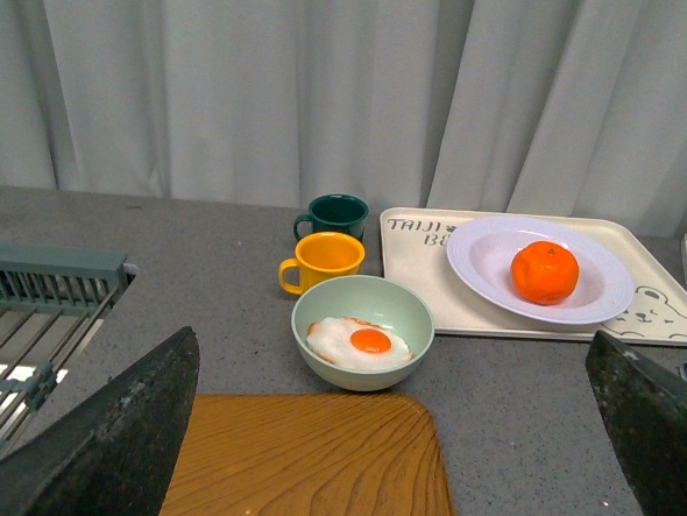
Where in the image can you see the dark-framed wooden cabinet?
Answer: No dark-framed wooden cabinet in view, so I can't say.
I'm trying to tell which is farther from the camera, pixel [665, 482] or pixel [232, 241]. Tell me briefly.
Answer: Pixel [232, 241], by depth.
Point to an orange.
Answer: [545, 273]
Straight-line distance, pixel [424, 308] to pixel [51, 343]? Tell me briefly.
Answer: Approximately 44.7 centimeters.
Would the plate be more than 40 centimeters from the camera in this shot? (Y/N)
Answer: Y
